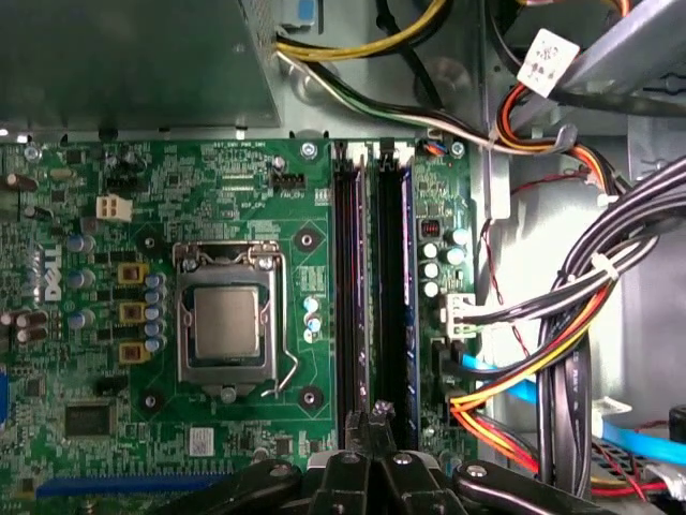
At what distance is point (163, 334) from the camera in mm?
201

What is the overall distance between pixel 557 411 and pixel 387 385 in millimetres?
75

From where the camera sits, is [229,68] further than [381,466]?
Yes

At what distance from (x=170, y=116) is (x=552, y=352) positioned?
0.192m

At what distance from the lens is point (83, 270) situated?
7.89 inches

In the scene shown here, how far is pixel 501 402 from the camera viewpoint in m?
0.219

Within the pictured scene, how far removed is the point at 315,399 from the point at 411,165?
116mm

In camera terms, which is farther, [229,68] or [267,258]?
[267,258]

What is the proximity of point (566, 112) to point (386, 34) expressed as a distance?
99 millimetres

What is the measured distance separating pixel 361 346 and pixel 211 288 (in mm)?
75

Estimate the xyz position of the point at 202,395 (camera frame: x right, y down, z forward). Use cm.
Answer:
(-6.6, 6.3, 20.1)

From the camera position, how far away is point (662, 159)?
0.540 feet

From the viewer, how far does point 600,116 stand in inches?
7.30

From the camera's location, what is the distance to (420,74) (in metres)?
0.216

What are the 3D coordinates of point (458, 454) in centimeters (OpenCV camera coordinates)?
(5.4, 8.9, 19.7)

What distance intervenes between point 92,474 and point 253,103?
0.187m

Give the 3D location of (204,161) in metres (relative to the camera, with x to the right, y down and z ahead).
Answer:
(-0.066, -0.049, 0.205)

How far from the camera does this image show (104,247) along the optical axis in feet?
0.663

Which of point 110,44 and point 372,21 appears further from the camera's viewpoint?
point 372,21

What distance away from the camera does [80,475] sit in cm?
19.8

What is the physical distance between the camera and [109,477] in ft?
0.644

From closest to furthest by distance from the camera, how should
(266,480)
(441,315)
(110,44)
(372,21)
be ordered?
(266,480)
(110,44)
(441,315)
(372,21)

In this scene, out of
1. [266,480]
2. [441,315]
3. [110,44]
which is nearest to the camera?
[266,480]
